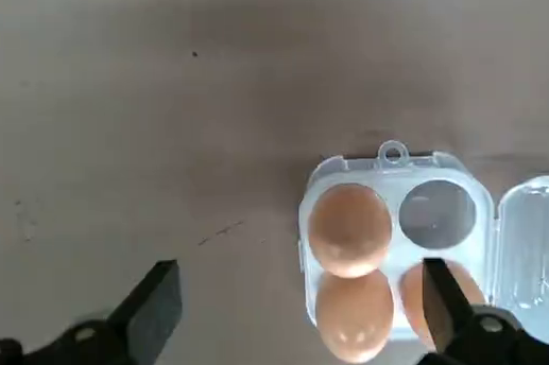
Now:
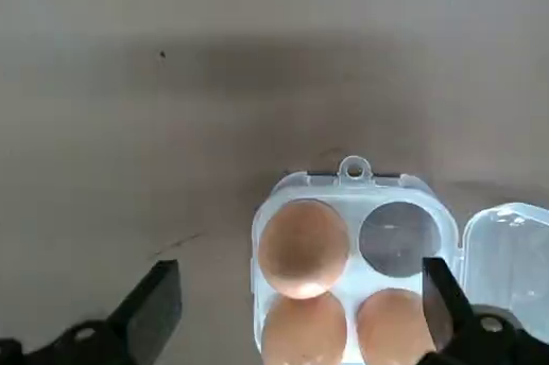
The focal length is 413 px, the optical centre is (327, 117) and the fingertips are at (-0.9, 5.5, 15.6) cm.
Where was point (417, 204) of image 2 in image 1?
[452, 181]
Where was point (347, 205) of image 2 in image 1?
[387, 186]
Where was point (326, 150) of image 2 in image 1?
[361, 130]
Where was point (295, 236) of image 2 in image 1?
[340, 219]
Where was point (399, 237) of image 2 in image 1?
[437, 211]
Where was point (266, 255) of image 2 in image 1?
[314, 237]
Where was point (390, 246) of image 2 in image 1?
[429, 220]
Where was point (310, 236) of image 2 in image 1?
[354, 219]
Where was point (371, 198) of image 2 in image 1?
[408, 179]
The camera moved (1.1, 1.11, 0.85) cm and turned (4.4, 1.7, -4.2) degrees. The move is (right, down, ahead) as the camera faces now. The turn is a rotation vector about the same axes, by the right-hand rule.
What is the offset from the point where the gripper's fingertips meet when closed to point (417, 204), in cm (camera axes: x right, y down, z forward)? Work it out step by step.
Match in image 1: (452, 181)
Lens distortion: small
Without the rotation = (452, 181) rotated by (-4.4, -1.7, 4.2) degrees = (434, 222)
Shift in y = 222 - 204 = 18 px
Pixels from centre = 222 - 117 = 105 px
Depth = (focal length * move down - pixels from centre * move ahead) / shift = (413 * 1.11 - 105 * 0.85) / 18 = (458.43 - 89.25) / 18 = 369.18 / 18 = 20.5 cm
Right of the camera = (x - centre x) * depth / focal length = (417 - 327) * 20.5 / 413 = 4.5 cm
Down from the camera = (y - centre y) * depth / focal length = (204 - 117) * 20.5 / 413 = 4.3 cm
Offset = (right, down, depth) - fingertips = (4.5, 4.3, 20.5) - (-0.9, 5.5, 15.6) = (5.4, -1.2, 4.9) cm
Would the fingertips close on that exact spot? no
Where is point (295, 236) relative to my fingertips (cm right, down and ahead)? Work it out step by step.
Match in image 1: (340, 219)
Lens distortion: small
Without the rotation = (340, 219) rotated by (-4.4, -1.7, 4.2) degrees = (319, 254)
Shift in x = 319 - 295 = 24 px
Pixels from centre = 319 - 327 = -8 px
Depth = (focal length * move right - pixels from centre * move ahead) / shift = (413 * 1.1 - (-8) * 0.85) / 24 = (454.3 - (-6.8)) / 24 = 461.1 / 24 = 19.2 cm
Right of the camera = (x - centre x) * depth / focal length = (295 - 327) * 19.2 / 413 = -1.5 cm
Down from the camera = (y - centre y) * depth / focal length = (236 - 117) * 19.2 / 413 = 5.5 cm
Offset = (right, down, depth) - fingertips = (-1.5, 5.5, 19.2) - (-0.9, 5.5, 15.6) = (-0.6, 0.0, 3.6) cm
Would the fingertips close on that exact spot? no
